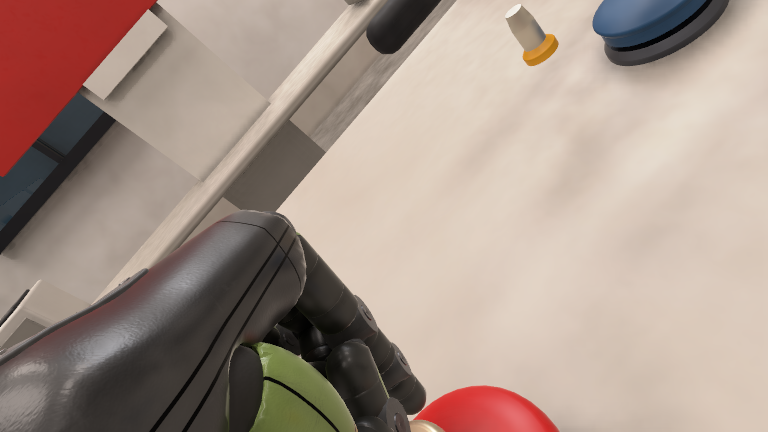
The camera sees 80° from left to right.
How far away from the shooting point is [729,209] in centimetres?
29.8

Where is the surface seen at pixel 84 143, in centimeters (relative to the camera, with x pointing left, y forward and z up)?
(232.3, 357.9, 56.2)

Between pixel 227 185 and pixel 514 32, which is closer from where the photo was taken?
pixel 514 32

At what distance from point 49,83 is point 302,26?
271.6 cm

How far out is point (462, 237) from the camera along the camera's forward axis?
0.474 meters

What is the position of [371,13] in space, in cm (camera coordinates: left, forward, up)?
(4.7, 171.9, 75.4)

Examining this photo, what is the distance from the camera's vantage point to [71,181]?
147.37 inches

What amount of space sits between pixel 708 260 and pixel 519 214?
0.167 m

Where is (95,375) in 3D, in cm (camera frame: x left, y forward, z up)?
(4.3, 6.9, -2.4)

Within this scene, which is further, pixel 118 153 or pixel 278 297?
pixel 118 153

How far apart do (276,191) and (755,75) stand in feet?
6.176

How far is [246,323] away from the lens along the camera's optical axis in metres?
0.100

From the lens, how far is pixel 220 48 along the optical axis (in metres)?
3.851

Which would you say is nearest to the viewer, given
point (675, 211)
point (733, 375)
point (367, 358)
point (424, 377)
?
point (367, 358)

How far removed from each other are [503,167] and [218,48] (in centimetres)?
391.1

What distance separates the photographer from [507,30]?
0.704 m

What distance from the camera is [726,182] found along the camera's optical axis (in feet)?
1.017

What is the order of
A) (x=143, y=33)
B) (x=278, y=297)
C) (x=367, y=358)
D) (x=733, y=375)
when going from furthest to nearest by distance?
(x=143, y=33)
(x=733, y=375)
(x=367, y=358)
(x=278, y=297)

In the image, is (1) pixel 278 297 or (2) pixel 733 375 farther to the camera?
(2) pixel 733 375

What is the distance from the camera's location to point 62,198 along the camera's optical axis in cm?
375.5

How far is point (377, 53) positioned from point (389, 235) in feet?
12.972

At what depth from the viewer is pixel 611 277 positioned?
0.327 metres

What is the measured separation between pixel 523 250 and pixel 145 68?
179.6cm
